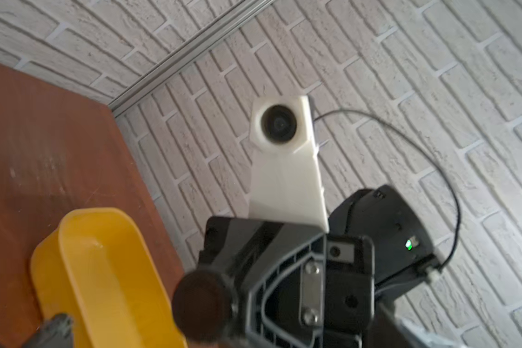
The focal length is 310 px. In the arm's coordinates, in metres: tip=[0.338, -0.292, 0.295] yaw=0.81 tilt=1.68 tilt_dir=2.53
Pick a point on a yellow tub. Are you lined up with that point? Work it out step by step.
Yellow tub: pixel (102, 292)
Where the gripper would land if lowered vertically: below the picture
Gap right in the picture ~ 0.091 m
Gap up in the picture ~ 0.308 m
Picture right, in the arm's axes = (cos(yaw), sin(yaw)) = (cos(0.81), sin(0.81)) = (0.689, 0.724)
Picture up, in the arm's axes = (-sin(yaw), cos(yaw)) = (-0.724, 0.689)
Move = gap right * picture right + gap up * picture up = 0.091 * (0.689, 0.724) + 0.308 * (-0.724, 0.689) = (-0.160, 0.278) m
New position = tip + move = (0.338, -0.292) + (-0.160, 0.278) = (0.178, -0.014) m
Length of the move = sqrt((-0.160)**2 + 0.278**2) = 0.321 m
Lined up (within 0.02 m)? 0.321 >= 0.02, so no
